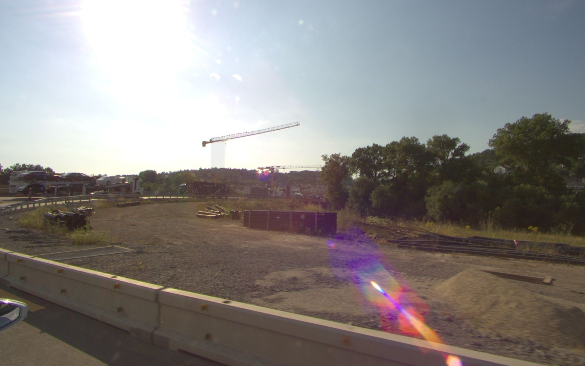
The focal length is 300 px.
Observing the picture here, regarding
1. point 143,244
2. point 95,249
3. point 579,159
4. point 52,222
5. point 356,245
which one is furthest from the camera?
point 579,159

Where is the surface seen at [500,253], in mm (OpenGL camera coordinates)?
(6917, -2070, -9948)

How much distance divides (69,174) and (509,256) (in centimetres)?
5660

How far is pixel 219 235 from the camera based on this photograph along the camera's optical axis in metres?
13.7

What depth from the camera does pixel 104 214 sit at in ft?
105

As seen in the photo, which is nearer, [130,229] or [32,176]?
[130,229]

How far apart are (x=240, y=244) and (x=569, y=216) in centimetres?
9444

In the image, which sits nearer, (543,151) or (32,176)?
(32,176)

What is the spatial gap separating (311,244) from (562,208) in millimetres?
91463

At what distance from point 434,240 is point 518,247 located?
275 centimetres

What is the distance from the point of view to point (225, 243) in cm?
1150

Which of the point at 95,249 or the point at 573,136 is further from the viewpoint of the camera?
the point at 573,136

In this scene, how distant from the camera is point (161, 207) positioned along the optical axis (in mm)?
43024

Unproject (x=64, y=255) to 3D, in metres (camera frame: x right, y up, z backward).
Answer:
(-6.05, -1.70, -7.92)

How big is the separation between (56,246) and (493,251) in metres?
13.9

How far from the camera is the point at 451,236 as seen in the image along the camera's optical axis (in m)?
14.6

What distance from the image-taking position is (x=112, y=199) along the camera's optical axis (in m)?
46.2

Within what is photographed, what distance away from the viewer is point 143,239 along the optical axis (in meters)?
11.9

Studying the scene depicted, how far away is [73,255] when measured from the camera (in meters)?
8.05

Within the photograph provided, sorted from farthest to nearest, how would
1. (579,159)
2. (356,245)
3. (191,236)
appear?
(579,159)
(191,236)
(356,245)

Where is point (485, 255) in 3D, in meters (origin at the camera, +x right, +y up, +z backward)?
(6.25, -2.08, -9.73)

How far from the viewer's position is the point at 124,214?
32.8 meters

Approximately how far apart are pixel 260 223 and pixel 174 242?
6218 mm
